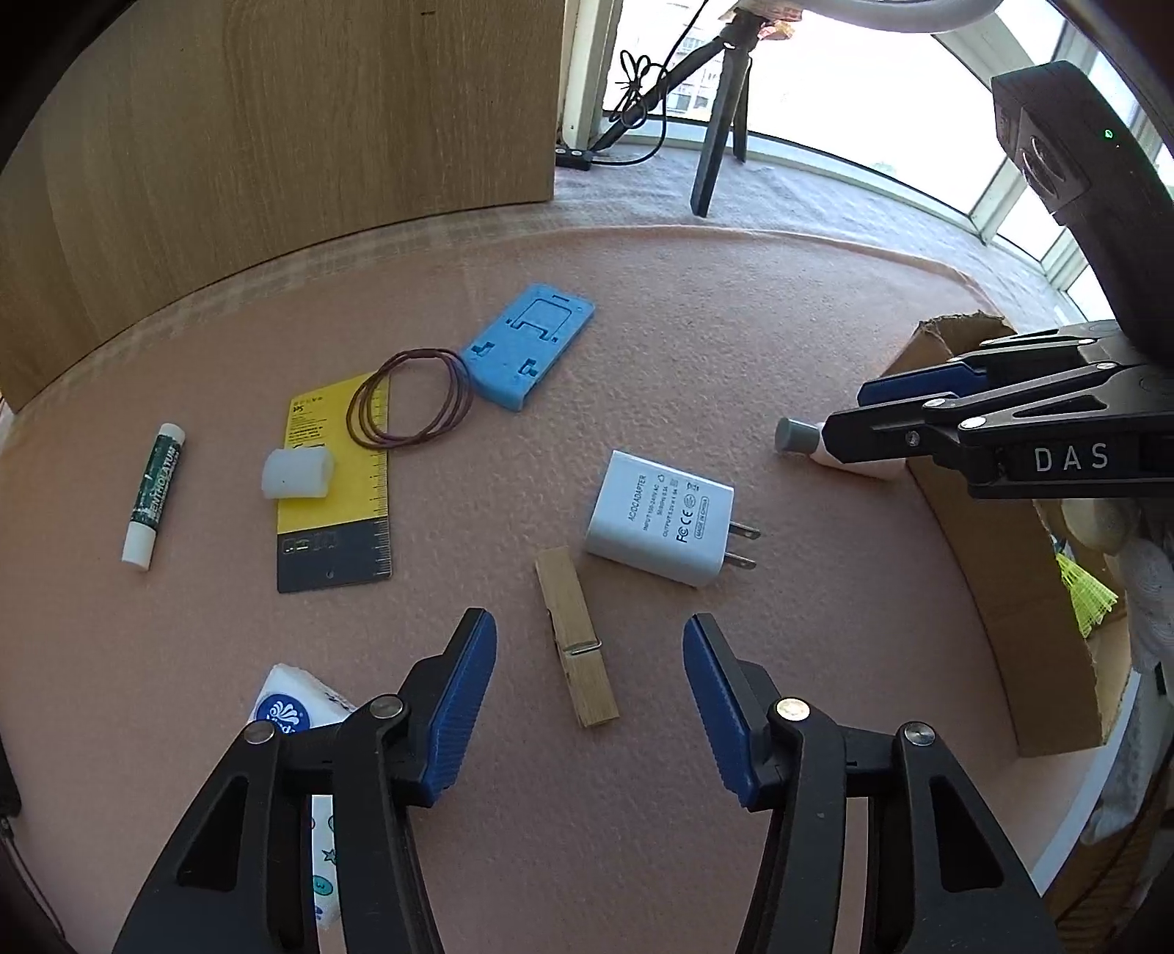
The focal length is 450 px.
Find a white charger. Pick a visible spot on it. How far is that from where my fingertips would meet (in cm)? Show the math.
Where the fingertips would meet: pixel (588, 617), depth ≈ 13.1 cm
White charger: pixel (661, 518), depth ≈ 14.8 cm
Forward = object depth − fingertip depth = 14.8 − 13.1 = 1.7 cm
Right of the fingertips ≈ 2.4 cm
Down from the fingertips ≈ -2.9 cm
Total distance = √(forward² + right² + down²) = √(1.7² + 2.4² + (-2.9)²) = 4.1 cm
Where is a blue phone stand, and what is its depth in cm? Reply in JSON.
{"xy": [527, 342], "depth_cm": 19.6}
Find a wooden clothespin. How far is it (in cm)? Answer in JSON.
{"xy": [575, 639], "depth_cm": 13.8}
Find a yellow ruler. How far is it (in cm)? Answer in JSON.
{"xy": [337, 507], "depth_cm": 15.6}
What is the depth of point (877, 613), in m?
0.168
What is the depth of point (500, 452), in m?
0.177
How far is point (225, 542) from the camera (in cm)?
14.2
